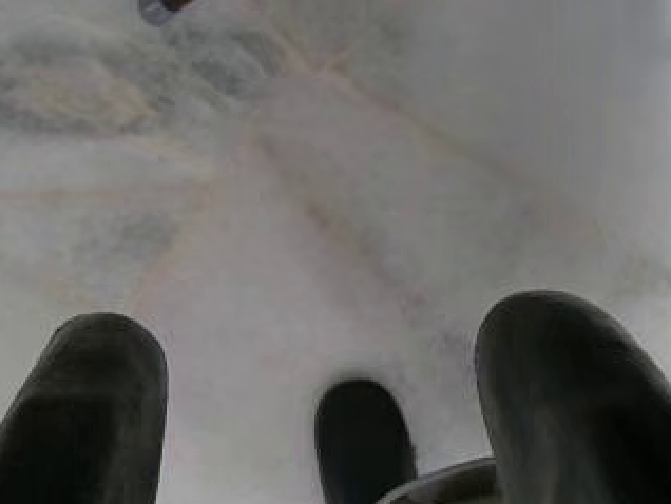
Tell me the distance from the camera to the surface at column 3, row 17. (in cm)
67.3 cm.

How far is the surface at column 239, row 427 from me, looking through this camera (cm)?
64.2 cm.

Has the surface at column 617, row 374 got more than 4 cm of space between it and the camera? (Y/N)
Y.

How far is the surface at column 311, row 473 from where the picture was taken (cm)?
64.2 cm.

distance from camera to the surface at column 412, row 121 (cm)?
67.6 cm.

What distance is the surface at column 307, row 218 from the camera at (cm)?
66.3 cm.

